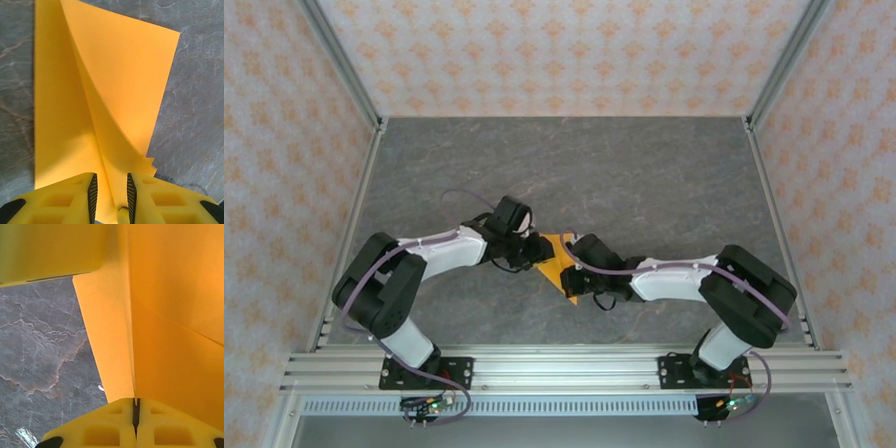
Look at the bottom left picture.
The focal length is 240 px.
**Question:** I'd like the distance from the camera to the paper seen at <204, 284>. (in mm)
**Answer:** ~91 mm

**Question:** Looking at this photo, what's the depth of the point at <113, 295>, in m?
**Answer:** ~0.115 m

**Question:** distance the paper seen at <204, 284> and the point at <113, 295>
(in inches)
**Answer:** ~1.7 in

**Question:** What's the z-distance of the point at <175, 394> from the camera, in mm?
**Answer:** ~98 mm

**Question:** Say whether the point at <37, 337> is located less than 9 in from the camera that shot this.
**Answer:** yes

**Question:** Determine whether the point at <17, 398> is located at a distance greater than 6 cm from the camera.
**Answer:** yes

